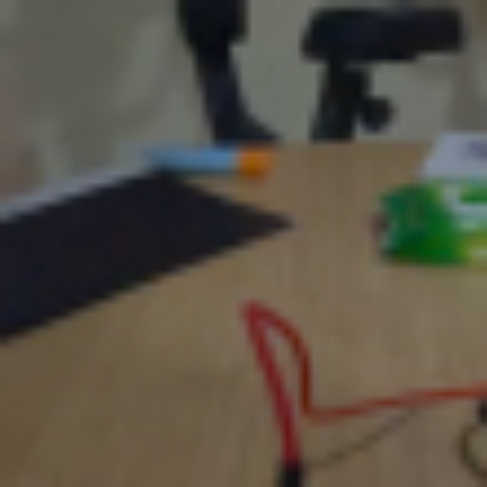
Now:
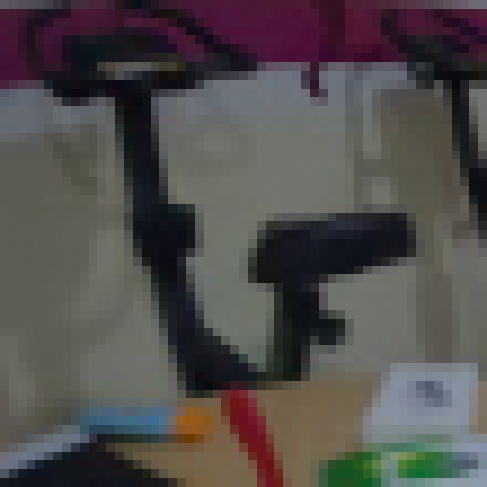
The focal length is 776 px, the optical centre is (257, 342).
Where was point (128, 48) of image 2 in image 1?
out of view
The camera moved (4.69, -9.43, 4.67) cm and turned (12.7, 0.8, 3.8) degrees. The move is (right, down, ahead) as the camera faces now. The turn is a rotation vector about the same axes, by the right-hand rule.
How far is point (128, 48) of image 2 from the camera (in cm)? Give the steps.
Same point in image 1: out of view, so can't triangulate
Depth ≈ 165.9 cm
